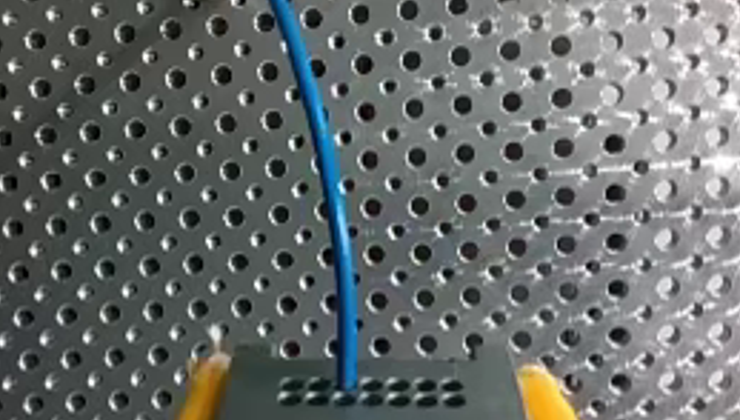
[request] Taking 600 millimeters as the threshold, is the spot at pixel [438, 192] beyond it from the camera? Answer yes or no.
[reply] no
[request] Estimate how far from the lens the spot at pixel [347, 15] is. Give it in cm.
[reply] about 36.1 centimeters
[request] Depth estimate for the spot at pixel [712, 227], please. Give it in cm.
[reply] about 35.3 centimeters
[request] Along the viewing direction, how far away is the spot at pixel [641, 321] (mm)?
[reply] about 359 millimeters
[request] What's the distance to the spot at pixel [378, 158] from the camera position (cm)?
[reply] about 36.5 centimeters
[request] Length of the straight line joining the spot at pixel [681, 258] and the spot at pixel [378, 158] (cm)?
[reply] about 13.2 centimeters
